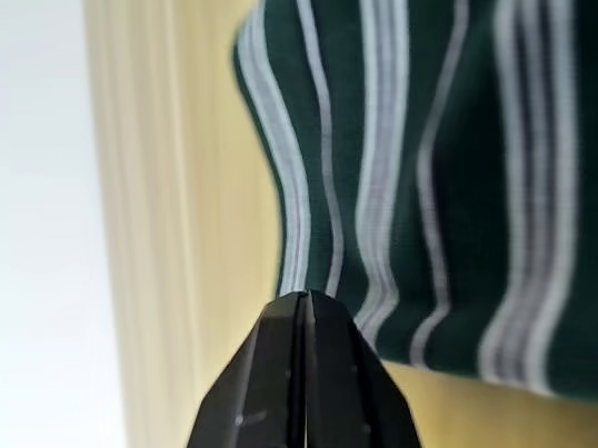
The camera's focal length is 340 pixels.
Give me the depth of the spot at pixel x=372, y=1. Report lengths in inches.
3.5

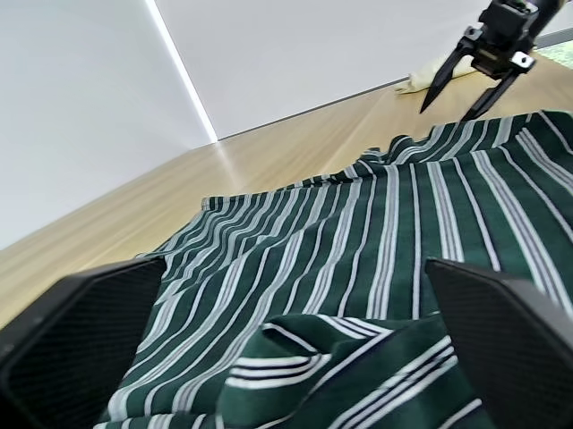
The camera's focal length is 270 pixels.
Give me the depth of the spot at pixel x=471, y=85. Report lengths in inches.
18.3

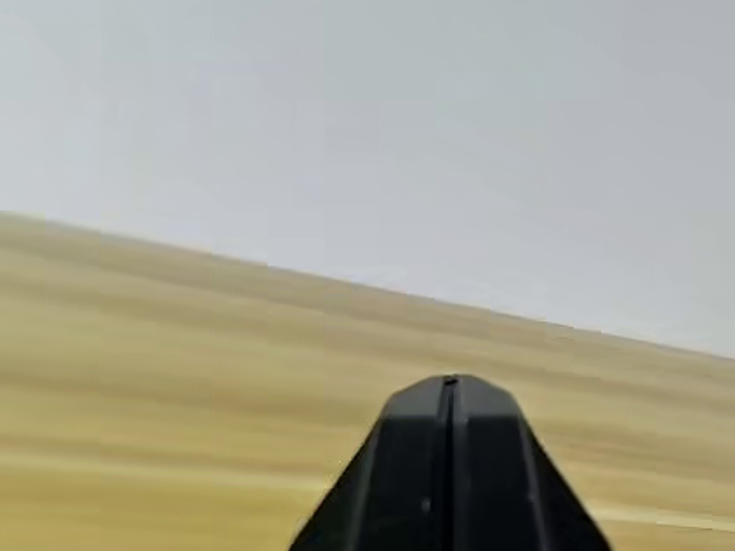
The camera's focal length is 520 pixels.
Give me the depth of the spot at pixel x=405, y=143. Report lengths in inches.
24.3

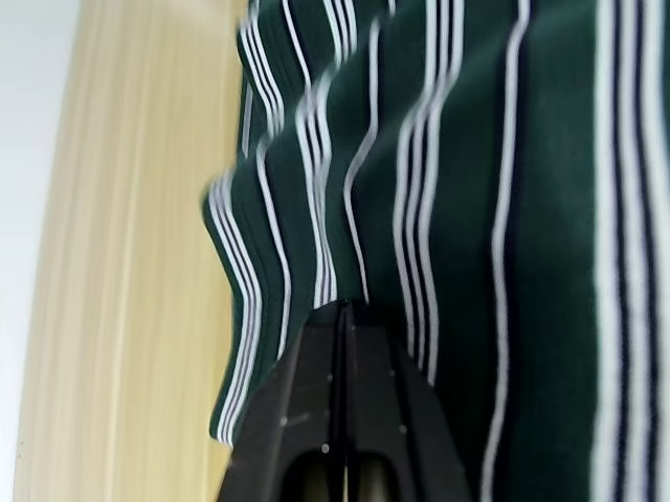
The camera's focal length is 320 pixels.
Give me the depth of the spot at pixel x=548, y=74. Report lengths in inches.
2.4

